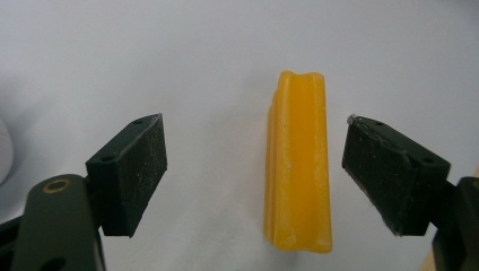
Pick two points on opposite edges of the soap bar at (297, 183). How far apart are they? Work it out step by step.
Actual span ~ 10.8 cm
Edges: (297, 75), (297, 250)
Span in the image = 250 - 75 = 175 px
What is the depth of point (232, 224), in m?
0.194
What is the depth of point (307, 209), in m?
0.137
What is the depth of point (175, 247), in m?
0.188
